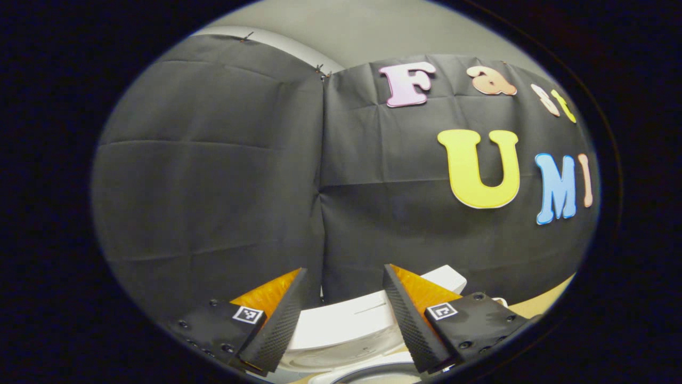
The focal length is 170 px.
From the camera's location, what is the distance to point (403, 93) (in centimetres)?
63.3

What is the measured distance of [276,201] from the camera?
25.65 inches

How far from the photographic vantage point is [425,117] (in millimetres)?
577

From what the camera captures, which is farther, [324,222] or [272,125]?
[324,222]

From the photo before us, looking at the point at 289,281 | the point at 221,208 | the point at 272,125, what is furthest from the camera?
the point at 272,125

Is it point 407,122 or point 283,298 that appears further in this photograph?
point 407,122

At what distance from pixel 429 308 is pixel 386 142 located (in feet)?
2.298

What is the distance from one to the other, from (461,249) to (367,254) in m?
0.384

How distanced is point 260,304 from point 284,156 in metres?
0.701

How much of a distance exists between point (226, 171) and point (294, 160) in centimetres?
31.8

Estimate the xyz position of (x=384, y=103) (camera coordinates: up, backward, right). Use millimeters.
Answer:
(488, -680, 196)

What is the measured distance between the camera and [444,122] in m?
0.535

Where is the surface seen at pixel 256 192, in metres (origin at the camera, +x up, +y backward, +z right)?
(0.007, -0.586, -0.331)

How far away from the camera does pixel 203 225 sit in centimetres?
41.5

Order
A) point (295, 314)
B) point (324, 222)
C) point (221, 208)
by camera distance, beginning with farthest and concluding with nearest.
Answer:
point (324, 222) > point (221, 208) > point (295, 314)

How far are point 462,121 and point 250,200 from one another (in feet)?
2.909

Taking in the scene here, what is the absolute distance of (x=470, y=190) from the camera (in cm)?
47.5

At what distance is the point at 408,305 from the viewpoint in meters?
0.076

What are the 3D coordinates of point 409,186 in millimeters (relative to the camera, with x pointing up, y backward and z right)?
(34, -610, 250)

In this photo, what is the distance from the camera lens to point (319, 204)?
2.755ft

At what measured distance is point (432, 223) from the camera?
0.552m

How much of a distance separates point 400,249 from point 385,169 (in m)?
0.368

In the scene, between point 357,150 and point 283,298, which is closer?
point 283,298
